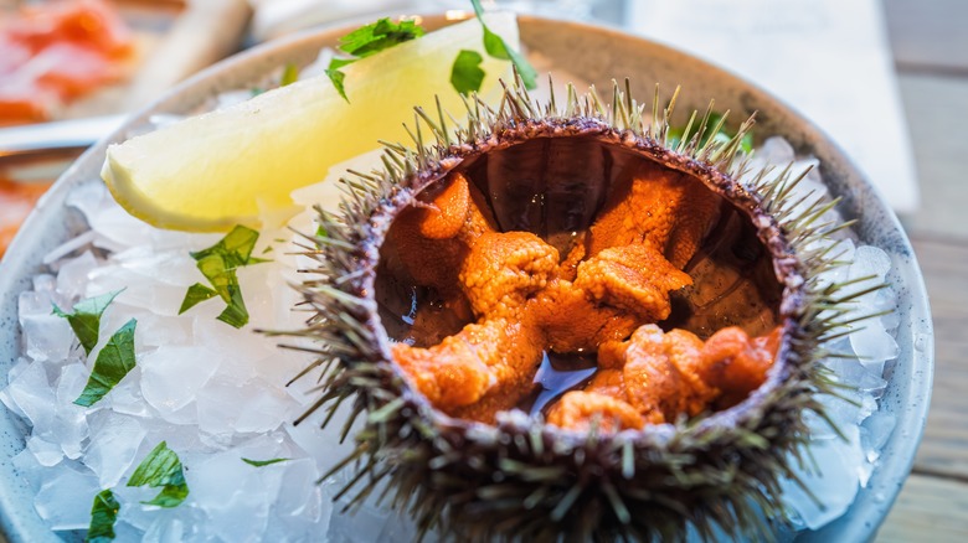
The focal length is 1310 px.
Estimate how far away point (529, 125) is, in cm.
18.6
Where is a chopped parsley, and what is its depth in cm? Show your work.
Location: (224, 274)
Endpoints: (219, 319), (240, 226)
Size in the image = √((240 − 219)² + (319 − 226)²) = 95 px
Actual size ≈ 1.5 cm
Depth = focal length × actual size ÷ size in the image = 1310 × 1.5 ÷ 95 = 20.7 cm
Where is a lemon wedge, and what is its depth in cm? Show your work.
Location: (292, 135)
Endpoints: (121, 202), (515, 39)
Size in the image = √((515 − 121)² + (202 − 39)²) = 426 px
Actual size ≈ 6.8 cm
Depth = focal length × actual size ÷ size in the image = 1310 × 6.8 ÷ 426 = 20.9 cm
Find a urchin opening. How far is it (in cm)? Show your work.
Location: (576, 286)
Endpoints: (379, 272), (777, 301)
Size in the image = √((777 − 379)² + (301 − 272)²) = 399 px
Actual size ≈ 5.7 cm
Depth = focal length × actual size ÷ size in the image = 1310 × 5.7 ÷ 399 = 18.7 cm
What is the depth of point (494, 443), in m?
0.155
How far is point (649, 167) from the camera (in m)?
0.189
